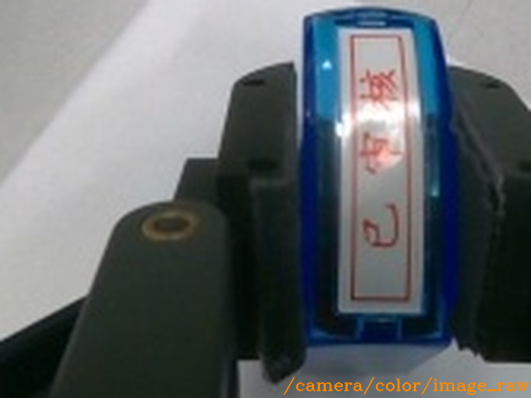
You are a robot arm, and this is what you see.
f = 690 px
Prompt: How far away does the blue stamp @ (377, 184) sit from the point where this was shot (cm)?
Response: 10 cm

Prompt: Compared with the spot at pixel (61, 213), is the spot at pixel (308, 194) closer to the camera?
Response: yes

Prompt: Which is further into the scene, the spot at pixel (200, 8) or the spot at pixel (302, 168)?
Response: the spot at pixel (200, 8)

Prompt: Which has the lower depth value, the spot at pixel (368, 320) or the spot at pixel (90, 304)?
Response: the spot at pixel (90, 304)

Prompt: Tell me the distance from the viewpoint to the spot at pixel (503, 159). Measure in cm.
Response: 8 cm

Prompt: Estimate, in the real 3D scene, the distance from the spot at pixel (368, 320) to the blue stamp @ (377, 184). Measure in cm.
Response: 2 cm

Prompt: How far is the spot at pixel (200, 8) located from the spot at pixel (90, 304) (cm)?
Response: 10 cm

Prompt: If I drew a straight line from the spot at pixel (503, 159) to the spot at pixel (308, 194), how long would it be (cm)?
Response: 3 cm

